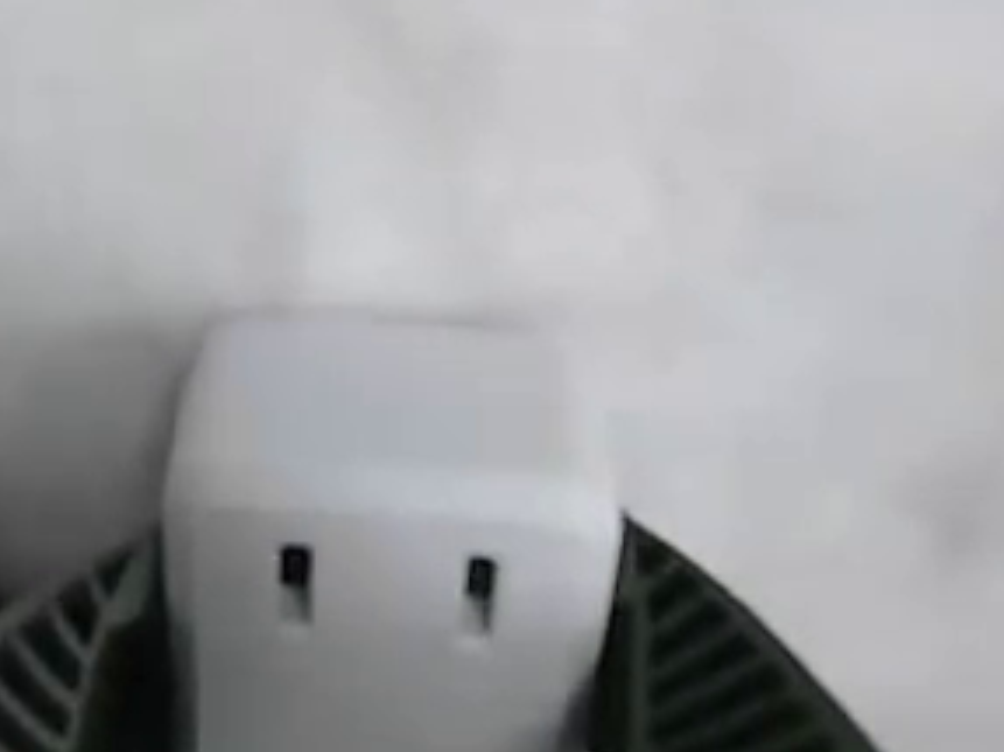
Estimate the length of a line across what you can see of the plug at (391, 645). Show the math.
True size ~ 3.1 cm
Opposite edges: (172, 629), (597, 660)
Size in the image = sqrt((597 - 172)**2 + (660 - 629)**2) = 426 px
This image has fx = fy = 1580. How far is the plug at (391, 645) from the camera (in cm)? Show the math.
Depth = focal length * true size / size in the image = 1580 * 3.1 / 426 = 11.5 cm
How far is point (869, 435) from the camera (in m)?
0.135
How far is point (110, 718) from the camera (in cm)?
11.0
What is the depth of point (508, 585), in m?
0.112
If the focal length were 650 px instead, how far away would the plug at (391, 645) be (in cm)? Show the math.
Depth = focal length * true size / size in the image = 650 * 3.1 / 426 = 4.7 cm
